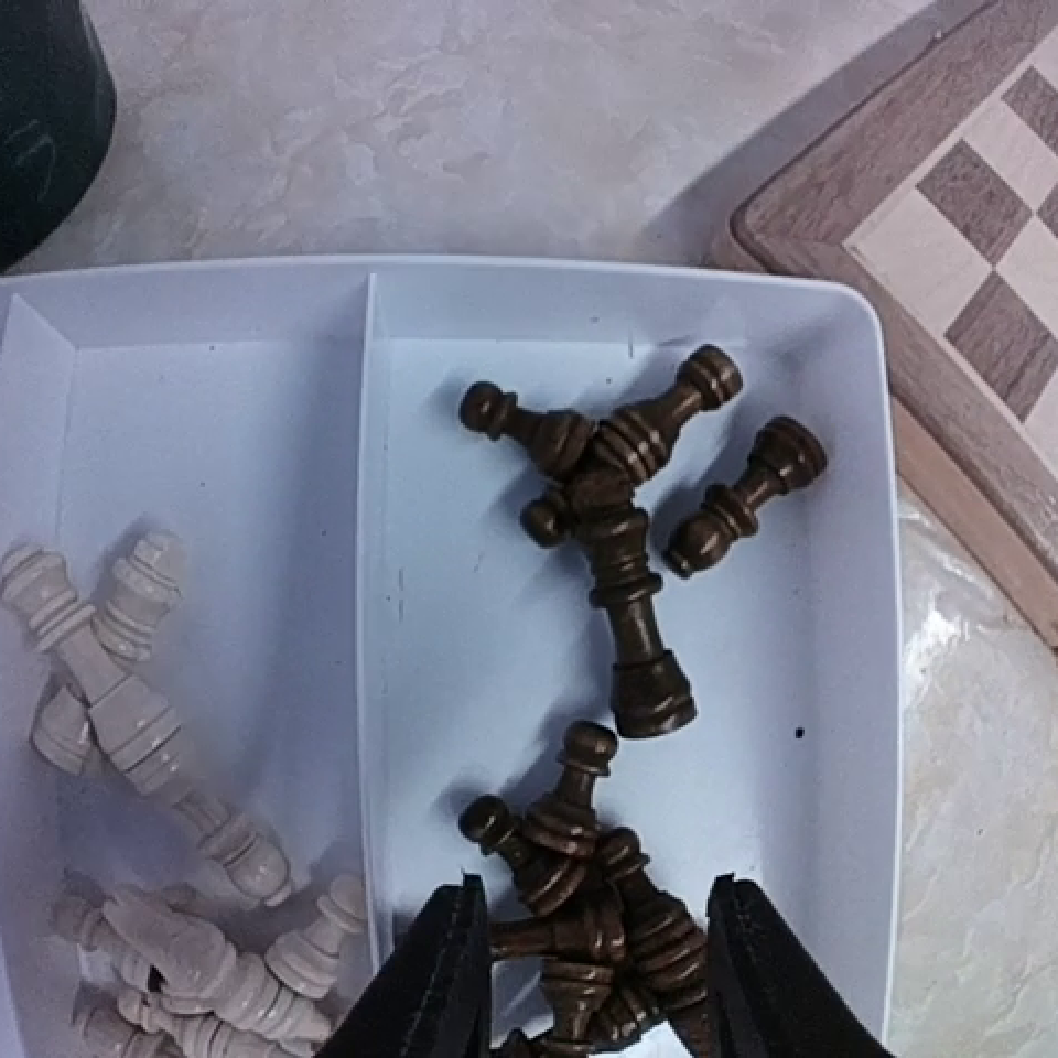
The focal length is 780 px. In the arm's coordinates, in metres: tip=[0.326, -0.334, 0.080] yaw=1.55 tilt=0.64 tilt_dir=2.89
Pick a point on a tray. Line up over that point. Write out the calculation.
Tray: pixel (869, 664)
Going straight down, the gripper lands at: (549, 828)
Gap right in the picture ~ 0.065 m
Gap up in the picture ~ 0.030 m
Picture right, in the arm's axes = (cos(yaw), sin(yaw)) = (cos(1.55), sin(1.55)) = (0.021, 1.000)
Picture up, in the arm's axes = (-sin(yaw), cos(yaw)) = (-1.000, 0.021)
Move = gap right * picture right + gap up * picture up = 0.065 * (0.021, 1.000) + 0.030 * (-1.000, 0.021) = (-0.029, 0.066) m
New position = tip + move = (0.326, -0.334) + (-0.029, 0.066) = (0.297, -0.268) m
Length of the move = sqrt((-0.029)**2 + 0.066**2) = 0.072 m
Already lined up (within 0.02 m)? 0.072 >= 0.02, so no
